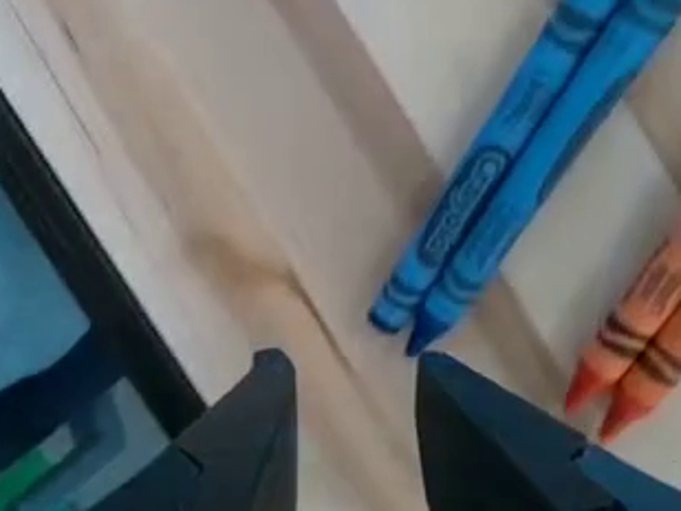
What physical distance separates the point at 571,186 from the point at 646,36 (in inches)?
1.21

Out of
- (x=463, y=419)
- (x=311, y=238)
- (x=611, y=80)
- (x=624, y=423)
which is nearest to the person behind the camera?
(x=463, y=419)

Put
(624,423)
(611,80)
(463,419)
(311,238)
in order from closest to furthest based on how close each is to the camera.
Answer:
(463,419), (611,80), (624,423), (311,238)

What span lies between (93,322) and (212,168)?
0.07 metres

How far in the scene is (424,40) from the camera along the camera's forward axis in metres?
0.14

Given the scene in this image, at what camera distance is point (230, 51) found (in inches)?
6.21

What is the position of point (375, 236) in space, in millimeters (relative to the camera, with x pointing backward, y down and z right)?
(-159, -4, 8)

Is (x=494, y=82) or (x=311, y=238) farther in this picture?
(x=311, y=238)

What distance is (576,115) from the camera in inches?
4.92

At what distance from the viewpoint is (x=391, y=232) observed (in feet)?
0.52

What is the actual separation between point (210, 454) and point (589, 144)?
0.10 meters

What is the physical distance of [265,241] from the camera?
0.17m

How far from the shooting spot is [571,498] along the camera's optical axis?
0.06 m

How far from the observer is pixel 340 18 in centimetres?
14.5

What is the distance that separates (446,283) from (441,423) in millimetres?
59

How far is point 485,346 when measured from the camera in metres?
0.16

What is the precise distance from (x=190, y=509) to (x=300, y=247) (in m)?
0.11

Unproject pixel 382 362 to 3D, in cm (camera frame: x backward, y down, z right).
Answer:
(-17.1, 2.5, 1.0)

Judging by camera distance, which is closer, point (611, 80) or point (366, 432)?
point (611, 80)

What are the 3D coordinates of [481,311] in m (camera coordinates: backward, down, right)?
(-0.156, 0.012, 0.030)

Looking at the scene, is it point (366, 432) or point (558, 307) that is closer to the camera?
point (558, 307)

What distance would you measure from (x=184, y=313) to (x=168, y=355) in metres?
0.02

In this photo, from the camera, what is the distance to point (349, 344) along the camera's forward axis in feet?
0.57
